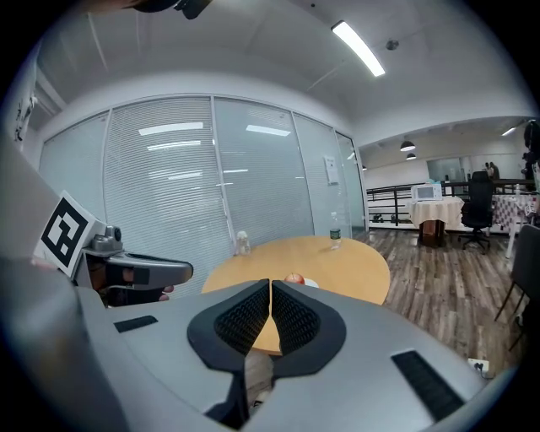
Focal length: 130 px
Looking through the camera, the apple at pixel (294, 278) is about 43 cm away.
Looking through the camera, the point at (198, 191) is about 99 cm away.
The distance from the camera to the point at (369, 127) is 215 cm.
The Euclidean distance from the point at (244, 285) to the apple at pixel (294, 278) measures 38 cm.
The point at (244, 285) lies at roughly 10 cm from the camera.
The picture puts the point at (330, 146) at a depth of 193 cm.
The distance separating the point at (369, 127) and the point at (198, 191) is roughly 364 cm.
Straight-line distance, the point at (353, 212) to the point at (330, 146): 142 cm.
